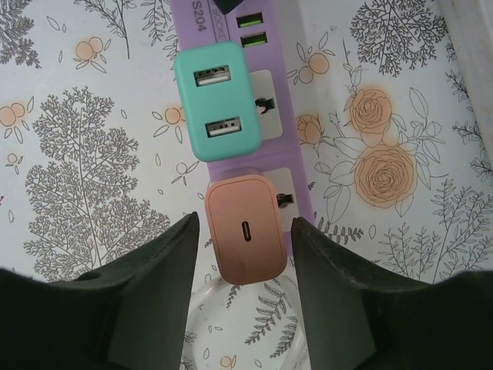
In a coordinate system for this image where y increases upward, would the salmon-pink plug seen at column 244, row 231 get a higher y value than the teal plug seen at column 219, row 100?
No
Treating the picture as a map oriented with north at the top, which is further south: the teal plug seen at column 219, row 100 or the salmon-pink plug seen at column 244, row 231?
The salmon-pink plug
